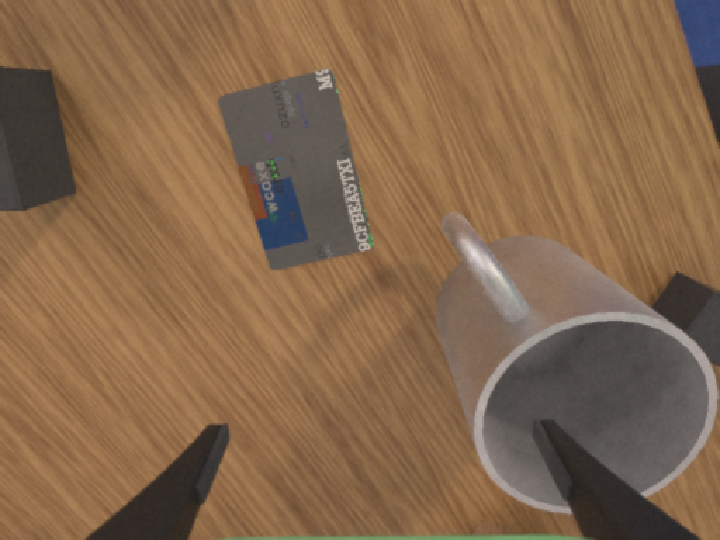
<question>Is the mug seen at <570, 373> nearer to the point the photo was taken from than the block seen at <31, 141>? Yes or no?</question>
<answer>no</answer>
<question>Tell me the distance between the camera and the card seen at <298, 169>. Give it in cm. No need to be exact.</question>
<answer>I'd say 23cm.</answer>
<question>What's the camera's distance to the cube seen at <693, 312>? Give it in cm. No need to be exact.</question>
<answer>About 23cm from the camera.</answer>
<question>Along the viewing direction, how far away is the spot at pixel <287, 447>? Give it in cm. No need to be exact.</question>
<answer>The spot at pixel <287, 447> sits about 28cm away.</answer>
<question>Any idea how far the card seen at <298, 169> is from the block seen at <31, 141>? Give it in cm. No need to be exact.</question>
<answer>They're about 11cm apart.</answer>
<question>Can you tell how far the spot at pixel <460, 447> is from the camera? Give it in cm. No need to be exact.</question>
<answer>Approximately 28cm.</answer>
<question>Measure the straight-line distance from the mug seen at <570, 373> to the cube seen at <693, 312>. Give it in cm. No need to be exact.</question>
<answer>Approximately 6cm.</answer>
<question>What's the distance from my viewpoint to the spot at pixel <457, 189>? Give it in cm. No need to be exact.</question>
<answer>It's about 23cm away.</answer>
